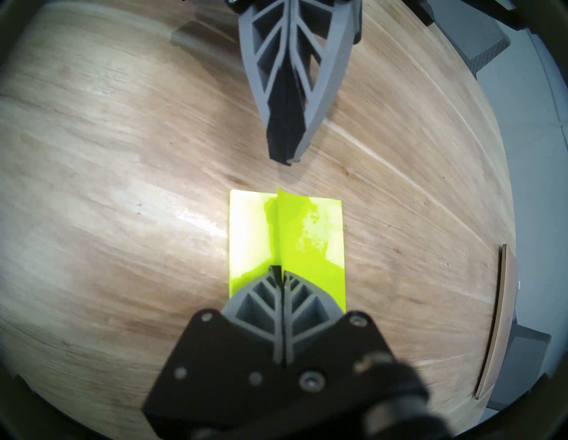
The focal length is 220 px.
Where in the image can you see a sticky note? (281, 228)
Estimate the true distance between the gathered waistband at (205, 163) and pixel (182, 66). This photo doesn't show any gathered waistband.
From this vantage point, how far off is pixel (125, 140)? It's roughly 9.5 cm from the lens.
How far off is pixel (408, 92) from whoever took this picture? Somewhere near 22.5 cm.
